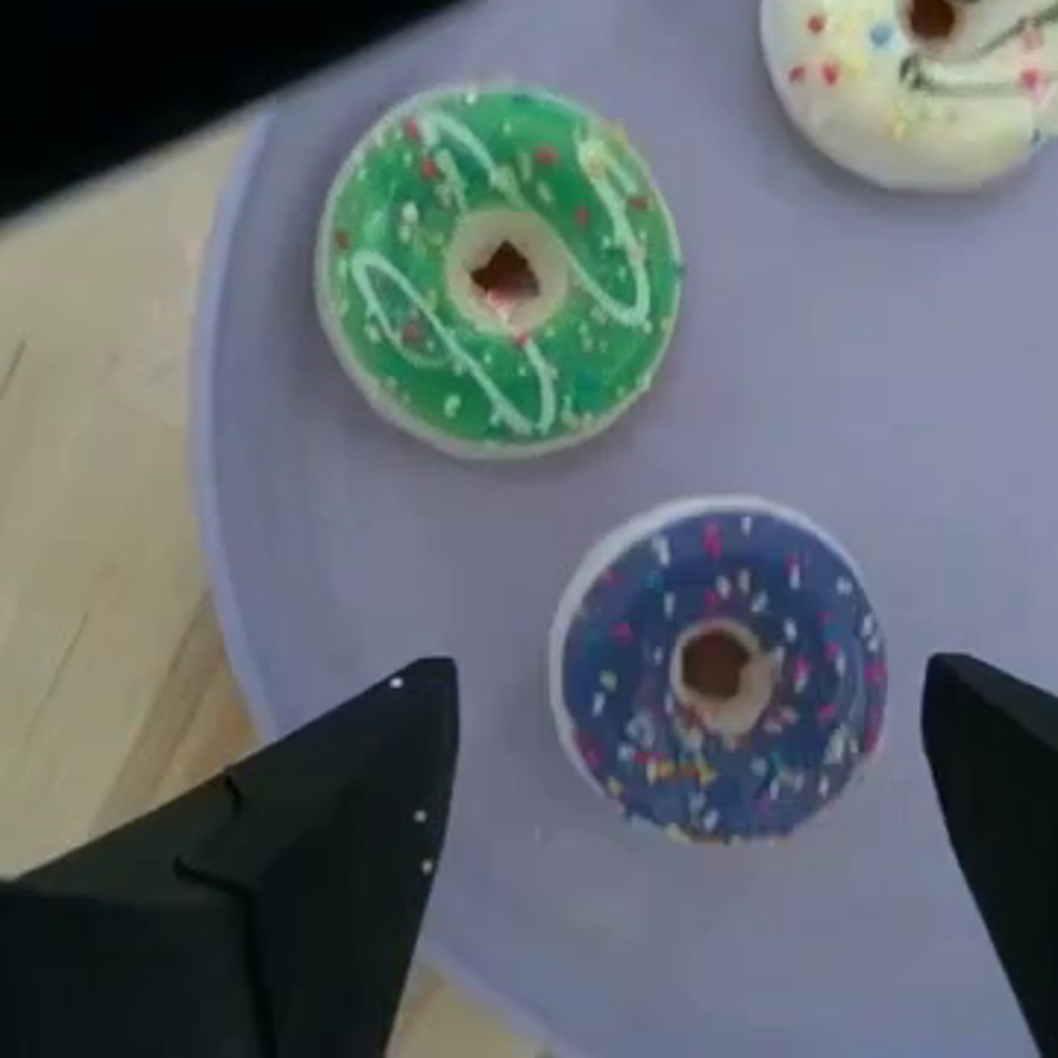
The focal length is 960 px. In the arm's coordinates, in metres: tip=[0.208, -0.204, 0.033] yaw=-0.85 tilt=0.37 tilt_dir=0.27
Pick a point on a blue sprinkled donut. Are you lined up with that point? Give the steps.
Blue sprinkled donut: pixel (718, 650)
Going straight down, the gripper lands at: (655, 672)
Offset right in the image ≈ 0.010 m
Offset up in the image ≈ 0.002 m
Image right, in the arm's axes = (cos(yaw), sin(yaw)) = (cos(-0.85), sin(-0.85)) = (0.660, -0.751)
Image up, in the arm's axes = (-sin(yaw), cos(yaw)) = (0.751, 0.660)
Move = offset right * image right + offset up * image up = 0.010 * (0.660, -0.751) + 0.002 * (0.751, 0.660) = (0.008, -0.006) m
New position = tip + move = (0.208, -0.204) + (0.008, -0.006) = (0.216, -0.210) m
Distance to move = sqrt(0.008^2 + (-0.006)^2) = 0.010 m
Lined up (within 0.02 m)? 0.010 < 0.02, so yes
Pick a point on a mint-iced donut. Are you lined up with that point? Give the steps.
Mint-iced donut: pixel (498, 239)
Going straight down, the gripper lands at: (655, 672)
Offset right in the image ≈ -0.022 m
Offset up in the image ≈ 0.059 m
Image right, in the arm's axes = (cos(yaw), sin(yaw)) = (cos(-0.85), sin(-0.85)) = (0.660, -0.751)
Image up, in the arm's axes = (-sin(yaw), cos(yaw)) = (0.751, 0.660)
Move = offset right * image right + offset up * image up = -0.022 * (0.660, -0.751) + 0.059 * (0.751, 0.660) = (0.030, 0.055) m
New position = tip + move = (0.208, -0.204) + (0.030, 0.055) = (0.238, -0.149) m
Distance to move = sqrt(0.030^2 + 0.055^2) = 0.063 m
Lined up (within 0.02 m)? 0.063 >= 0.02, so no
